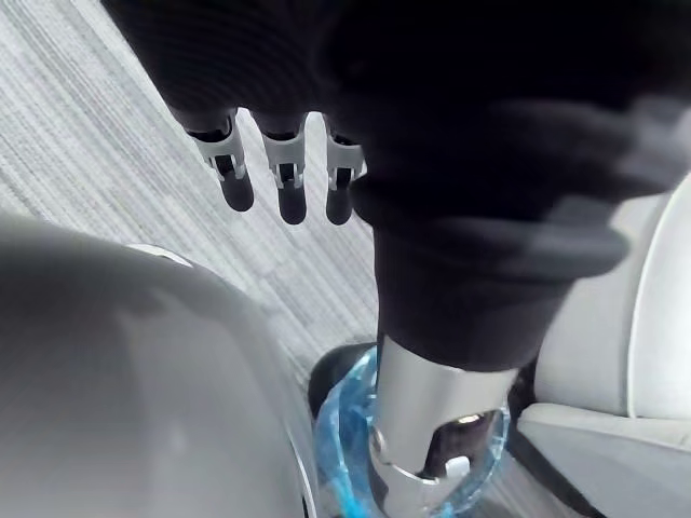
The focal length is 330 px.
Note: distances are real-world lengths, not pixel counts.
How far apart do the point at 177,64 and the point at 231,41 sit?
16 millimetres

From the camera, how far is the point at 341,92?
6.1 centimetres

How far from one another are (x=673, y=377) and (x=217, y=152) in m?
0.602

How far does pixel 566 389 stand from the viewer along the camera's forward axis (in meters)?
0.573

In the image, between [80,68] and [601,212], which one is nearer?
[601,212]

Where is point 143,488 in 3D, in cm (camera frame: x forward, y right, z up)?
(13.6, -8.9, -9.2)

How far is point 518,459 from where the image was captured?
660 millimetres

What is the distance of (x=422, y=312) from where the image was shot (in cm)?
8.0

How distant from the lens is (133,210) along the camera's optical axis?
517 mm

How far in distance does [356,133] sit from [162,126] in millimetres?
617

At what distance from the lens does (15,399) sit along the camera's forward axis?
122 mm

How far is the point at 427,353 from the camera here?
8.8 centimetres

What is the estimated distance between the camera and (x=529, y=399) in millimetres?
661

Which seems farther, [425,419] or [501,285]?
[425,419]

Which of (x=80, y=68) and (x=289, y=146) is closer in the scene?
(x=289, y=146)

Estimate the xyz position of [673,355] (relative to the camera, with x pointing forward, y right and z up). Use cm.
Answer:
(44.1, 43.5, -11.7)

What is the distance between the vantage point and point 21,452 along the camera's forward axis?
112 millimetres

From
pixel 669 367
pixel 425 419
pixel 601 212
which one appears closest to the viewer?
pixel 601 212

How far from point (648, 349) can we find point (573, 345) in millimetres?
124

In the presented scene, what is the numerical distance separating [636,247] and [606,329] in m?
0.165

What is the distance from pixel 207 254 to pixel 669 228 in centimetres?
77.7

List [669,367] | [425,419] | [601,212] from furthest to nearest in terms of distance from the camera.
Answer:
1. [669,367]
2. [425,419]
3. [601,212]

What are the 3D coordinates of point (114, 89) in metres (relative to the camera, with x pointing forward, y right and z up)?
(0.533, -0.392, 0.296)
